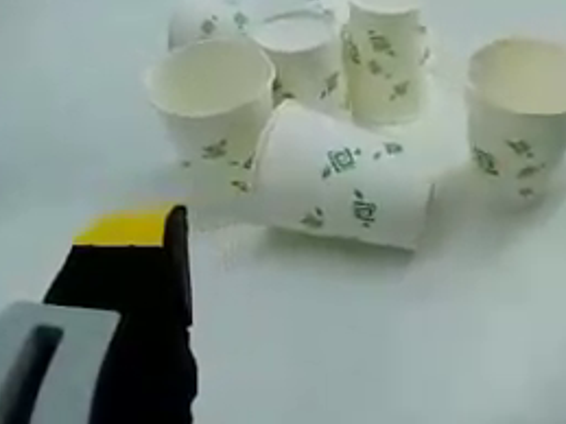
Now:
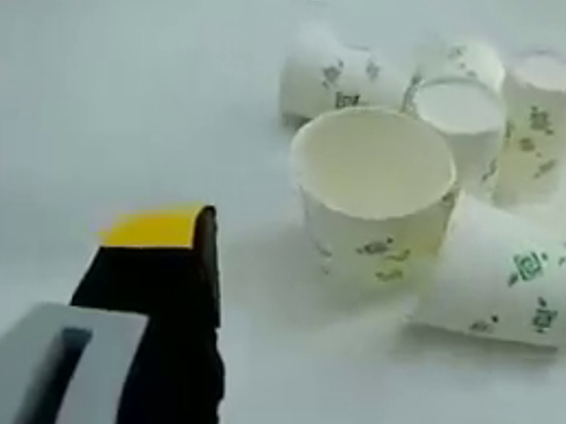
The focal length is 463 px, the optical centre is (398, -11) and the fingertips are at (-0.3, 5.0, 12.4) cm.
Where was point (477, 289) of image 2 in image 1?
[299, 184]
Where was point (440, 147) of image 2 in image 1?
[261, 59]
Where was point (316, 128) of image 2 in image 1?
[169, 59]
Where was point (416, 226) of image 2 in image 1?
[244, 129]
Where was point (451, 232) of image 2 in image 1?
[270, 132]
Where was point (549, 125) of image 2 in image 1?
[390, 47]
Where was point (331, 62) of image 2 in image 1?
[206, 17]
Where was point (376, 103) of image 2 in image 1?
[221, 35]
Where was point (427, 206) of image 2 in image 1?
[242, 105]
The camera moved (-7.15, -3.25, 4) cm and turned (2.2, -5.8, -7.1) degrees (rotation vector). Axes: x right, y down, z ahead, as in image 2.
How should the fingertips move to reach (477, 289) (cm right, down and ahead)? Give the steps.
Match in image 1: (299, 184)
Lens distortion: too large to triangulate
Estimated depth ≈ 16.1 cm
Right of the camera ≈ 3.3 cm
Down from the camera ≈ 12.5 cm
Offset = (right, down, depth) − fingertips = (3.3, 12.5, 16.1) − (-0.3, 5.0, 12.4) = (3.6, 7.5, 3.7) cm
Is that point where the fingertips would close? no
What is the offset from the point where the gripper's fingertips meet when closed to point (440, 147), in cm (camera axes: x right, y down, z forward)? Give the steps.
Match in image 1: (261, 59)
Lens distortion: small
Without the rotation = (261, 59) rotated by (-2.2, 5.8, 7.1) degrees = (301, 61)
Shift in x = 301 − 440 = -139 px
Pixels from centre = 301 − 398 = -97 px
Depth = (focal length × move right − pixels from centre × move ahead) ÷ shift = (463 × (-7.15) − (-97) × 4) ÷ (-139) = (-3310.45 − (-388)) ÷ (-139) = -2922.45 ÷ (-139) = 21.0 cm
Right of the camera ≈ 2.0 cm
Down from the camera ≈ 7.5 cm
Offset = (right, down, depth) − fingertips = (2.0, 7.5, 21.0) − (-0.3, 5.0, 12.4) = (2.3, 2.5, 8.6) cm
Is that point where the fingertips would close? no
